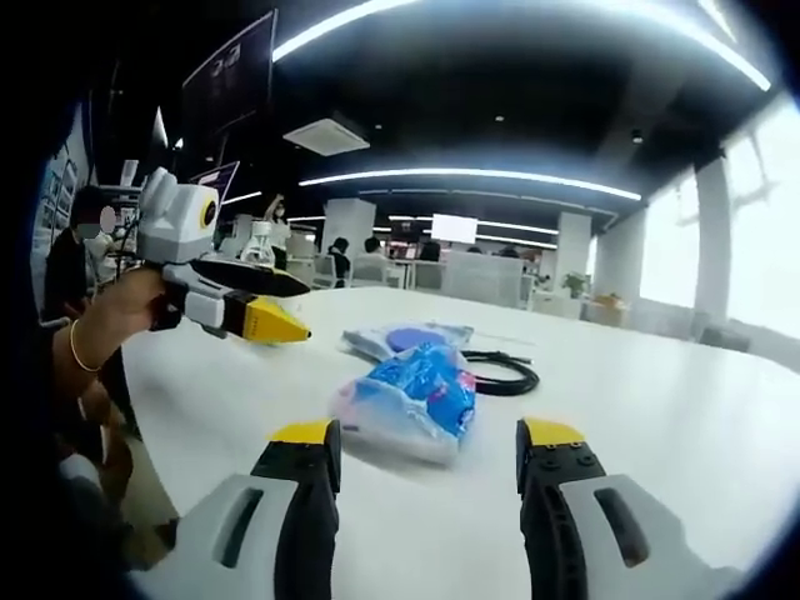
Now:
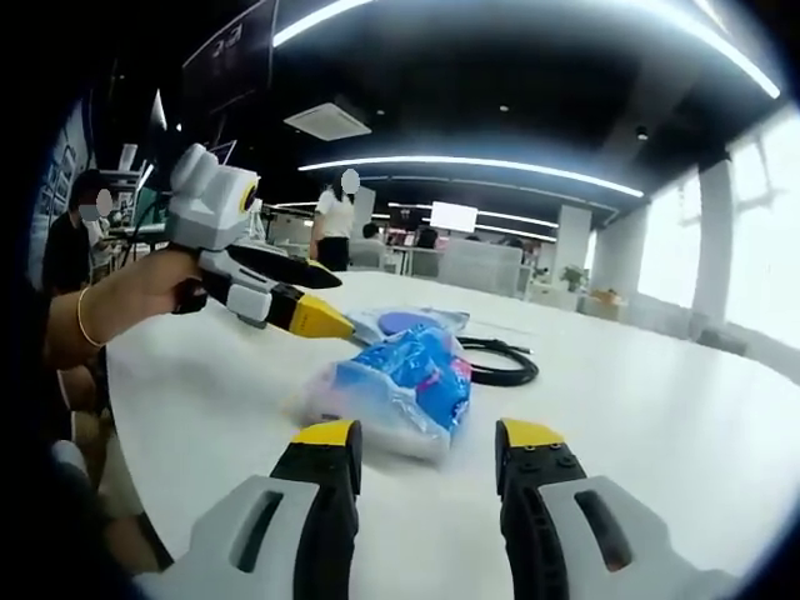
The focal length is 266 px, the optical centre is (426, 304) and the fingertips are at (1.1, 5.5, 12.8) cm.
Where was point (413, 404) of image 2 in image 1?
[424, 414]
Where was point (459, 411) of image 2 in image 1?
[465, 420]
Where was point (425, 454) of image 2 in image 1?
[437, 458]
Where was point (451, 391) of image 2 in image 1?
[458, 402]
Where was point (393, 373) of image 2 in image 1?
[406, 387]
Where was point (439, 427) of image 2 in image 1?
[448, 434]
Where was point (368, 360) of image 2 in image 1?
[383, 377]
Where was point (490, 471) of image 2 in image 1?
[509, 471]
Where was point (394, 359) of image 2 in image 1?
[406, 375]
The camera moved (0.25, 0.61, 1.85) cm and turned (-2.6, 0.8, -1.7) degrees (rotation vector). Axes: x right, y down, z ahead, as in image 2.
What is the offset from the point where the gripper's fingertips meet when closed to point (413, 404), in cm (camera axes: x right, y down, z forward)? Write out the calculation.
Match in image 1: (424, 414)
Lens distortion: small
Corrected for the turn = (424, 414) rotated by (2.6, -0.8, 1.7) degrees = (417, 400)
Parallax in x = 417 - 413 = 4 px, too small to triangulate
Depth by eye ≈ 14.3 cm
Right of the camera ≈ -0.7 cm
Down from the camera ≈ 5.7 cm
Offset = (right, down, depth) - fingertips = (-0.7, 5.7, 14.3) - (1.1, 5.5, 12.8) = (-1.8, 0.2, 1.5) cm
Is that point where the fingertips would close? no
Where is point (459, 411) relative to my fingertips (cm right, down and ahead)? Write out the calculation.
Match in image 1: (465, 420)
Lens distortion: small
Corrected for the turn = (465, 420) rotated by (2.6, -0.8, 1.7) degrees = (457, 407)
Parallax in y = 407 - 411 = -4 px, too small to triangulate
Depth by eye ≈ 15.7 cm
Right of the camera ≈ 2.1 cm
Down from the camera ≈ 6.8 cm
Offset = (right, down, depth) - fingertips = (2.1, 6.8, 15.7) - (1.1, 5.5, 12.8) = (1.0, 1.3, 2.9) cm
Is that point where the fingertips would close? no
